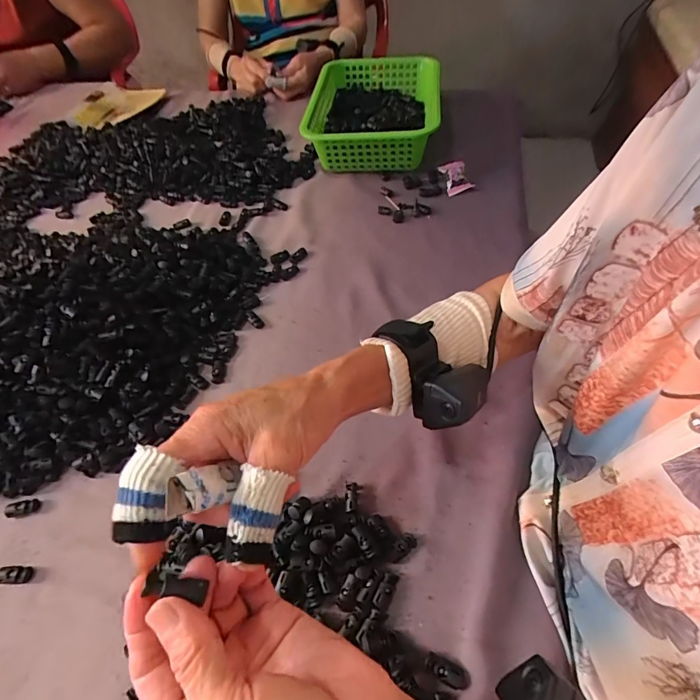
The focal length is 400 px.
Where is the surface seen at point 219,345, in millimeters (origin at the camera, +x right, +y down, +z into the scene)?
(-161, -5, 498)

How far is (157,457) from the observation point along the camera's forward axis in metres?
0.193

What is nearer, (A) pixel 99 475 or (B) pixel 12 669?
(B) pixel 12 669

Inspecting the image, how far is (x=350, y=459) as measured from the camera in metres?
0.404

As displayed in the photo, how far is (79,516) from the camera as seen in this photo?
392mm

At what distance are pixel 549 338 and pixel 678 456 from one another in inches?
4.95

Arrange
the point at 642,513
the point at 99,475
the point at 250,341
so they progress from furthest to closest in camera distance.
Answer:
the point at 250,341, the point at 99,475, the point at 642,513

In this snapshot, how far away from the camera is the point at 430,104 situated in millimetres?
707

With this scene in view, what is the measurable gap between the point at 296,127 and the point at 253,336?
539mm

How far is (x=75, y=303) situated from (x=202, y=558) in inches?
15.11

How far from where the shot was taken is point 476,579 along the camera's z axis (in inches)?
13.26

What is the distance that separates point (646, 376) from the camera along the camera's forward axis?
0.248 meters

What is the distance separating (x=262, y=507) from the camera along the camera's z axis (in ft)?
0.643

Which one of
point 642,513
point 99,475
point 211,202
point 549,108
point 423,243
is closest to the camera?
point 642,513

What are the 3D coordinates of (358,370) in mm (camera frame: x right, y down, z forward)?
(5, 13, 267)

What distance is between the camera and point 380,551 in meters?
0.349

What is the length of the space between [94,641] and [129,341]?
28.5 cm

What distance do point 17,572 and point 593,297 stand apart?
0.527 meters

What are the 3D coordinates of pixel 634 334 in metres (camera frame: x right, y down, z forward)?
(0.170, -0.009, 0.241)

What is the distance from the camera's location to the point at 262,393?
0.226m

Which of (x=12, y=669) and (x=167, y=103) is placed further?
(x=167, y=103)

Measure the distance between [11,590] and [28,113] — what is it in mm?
960

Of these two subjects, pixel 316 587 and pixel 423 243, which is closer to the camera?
pixel 316 587
